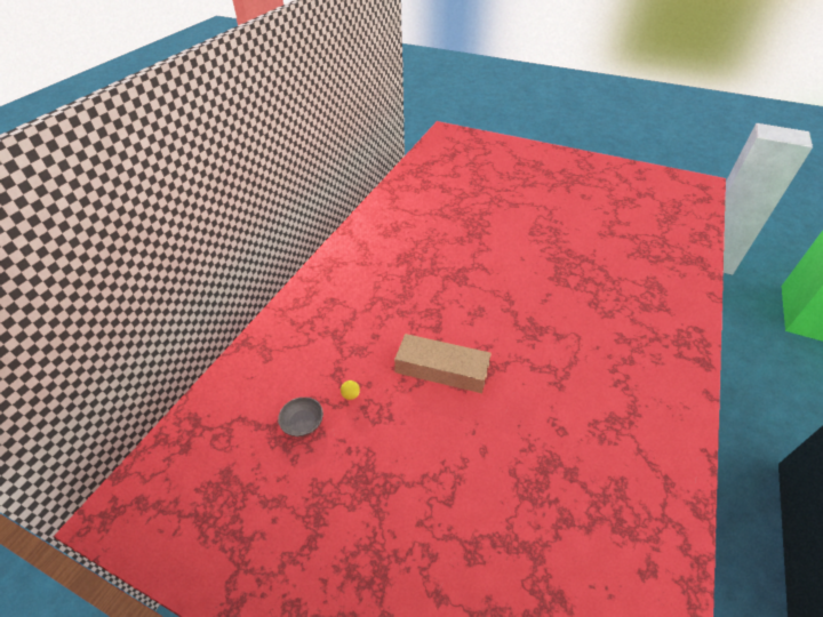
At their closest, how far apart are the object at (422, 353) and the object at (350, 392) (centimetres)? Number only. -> 10
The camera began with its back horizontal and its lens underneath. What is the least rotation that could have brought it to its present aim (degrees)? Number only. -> 44
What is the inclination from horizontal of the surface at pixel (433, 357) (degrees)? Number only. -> 0
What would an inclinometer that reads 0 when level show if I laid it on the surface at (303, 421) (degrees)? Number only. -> 0
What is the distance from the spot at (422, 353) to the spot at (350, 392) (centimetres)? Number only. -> 19
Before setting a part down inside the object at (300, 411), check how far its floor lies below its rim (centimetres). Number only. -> 2
